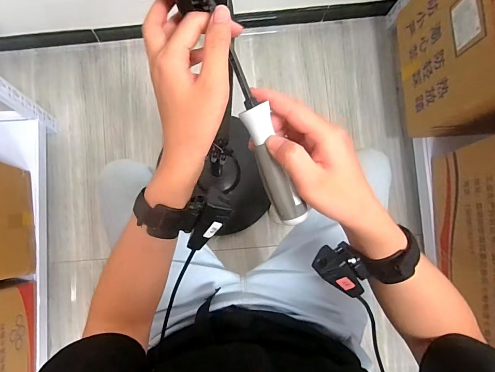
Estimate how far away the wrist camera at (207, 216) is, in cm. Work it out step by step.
Edges: (219, 190), (196, 250)
Actual size: about 7.1 cm
Apparent size = sqrt((219 - 196)^2 + (250 - 190)^2) = 64 px
Focal length: about 330 px
Depth = focal length * actual size / apparent size = 330 * 7.1 / 64 = 36.6 cm
